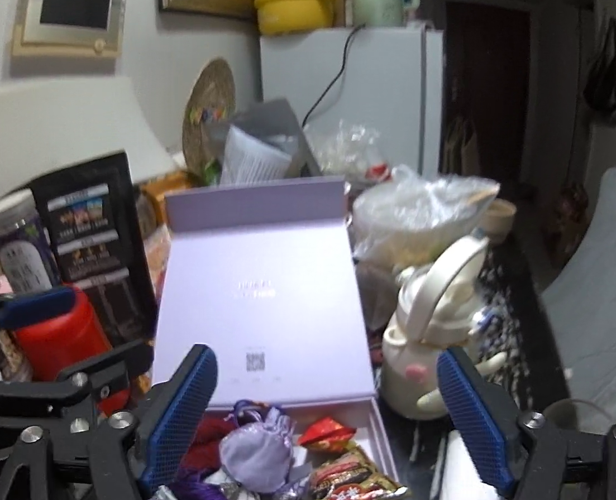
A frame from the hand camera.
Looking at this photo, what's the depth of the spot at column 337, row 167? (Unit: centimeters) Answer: 64.0 cm or so.
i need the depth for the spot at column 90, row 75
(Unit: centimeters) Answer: It's 46.9 cm away.
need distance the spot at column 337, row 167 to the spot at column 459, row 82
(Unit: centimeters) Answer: About 317.4 cm.
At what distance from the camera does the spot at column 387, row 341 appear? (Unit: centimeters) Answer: I'd estimate 29.2 cm.
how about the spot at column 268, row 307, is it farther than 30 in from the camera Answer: No.
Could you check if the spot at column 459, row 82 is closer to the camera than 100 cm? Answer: No.
